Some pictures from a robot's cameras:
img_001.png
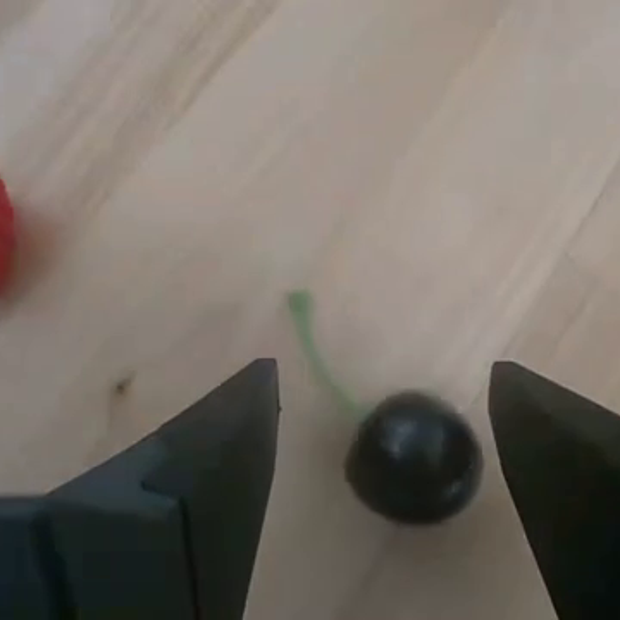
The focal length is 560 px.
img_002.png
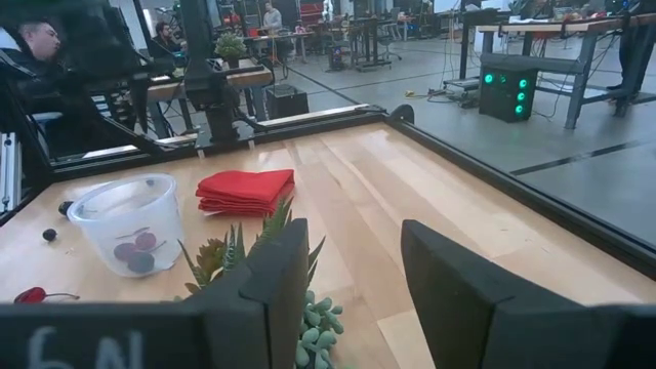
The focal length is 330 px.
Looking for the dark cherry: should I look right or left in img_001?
right

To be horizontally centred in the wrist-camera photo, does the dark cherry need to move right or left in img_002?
right

